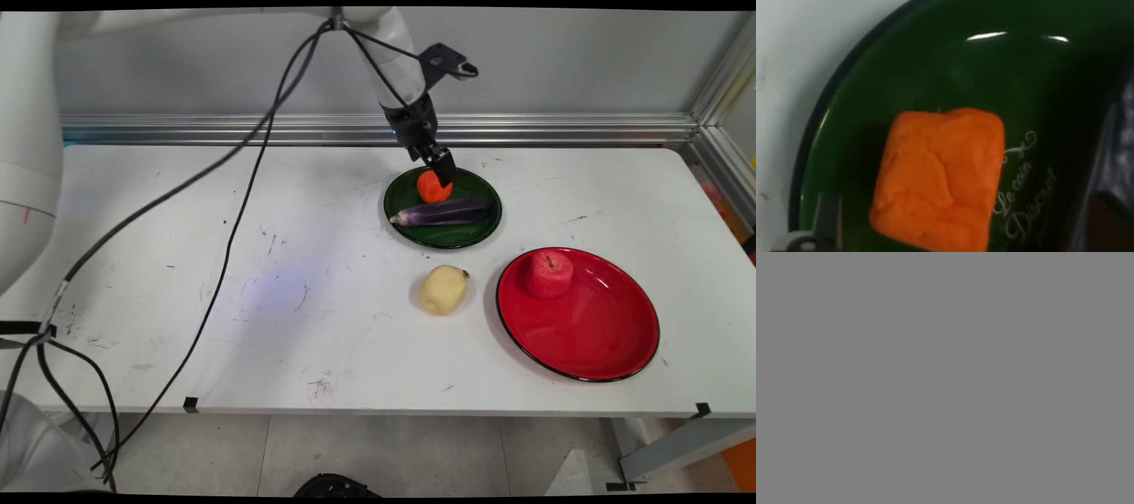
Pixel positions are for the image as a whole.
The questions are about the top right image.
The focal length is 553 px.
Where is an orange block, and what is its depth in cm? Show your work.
Pixel: (940, 182)
Opposite edges: (925, 248), (952, 110)
Size in the image = sqrt((952 - 925)**2 + (248 - 110)**2) = 141 px
Real size ~ 5.8 cm
Distance from the camera = focal length * real size / size in the image = 553 * 5.8 / 141 = 22.7 cm
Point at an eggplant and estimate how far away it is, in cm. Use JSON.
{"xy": [1131, 152], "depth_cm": 23.4}
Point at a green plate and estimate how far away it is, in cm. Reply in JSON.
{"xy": [850, 107], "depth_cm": 25.8}
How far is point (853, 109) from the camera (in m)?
0.258
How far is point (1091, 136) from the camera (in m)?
0.240
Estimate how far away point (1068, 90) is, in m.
0.276
